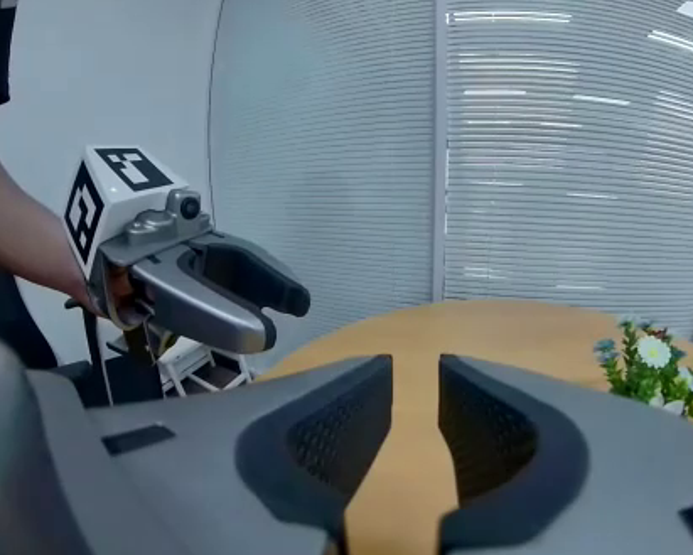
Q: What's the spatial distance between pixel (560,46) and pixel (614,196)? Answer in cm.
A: Best guess: 50.7 centimeters.
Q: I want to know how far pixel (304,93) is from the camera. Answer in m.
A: It's roughly 0.826 meters from the lens.
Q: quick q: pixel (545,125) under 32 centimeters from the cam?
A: nope
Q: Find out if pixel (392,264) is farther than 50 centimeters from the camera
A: yep
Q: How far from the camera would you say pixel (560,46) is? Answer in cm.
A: Its depth is about 38.1 centimeters.
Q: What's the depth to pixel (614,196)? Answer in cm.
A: Estimated at 46.1 centimeters.
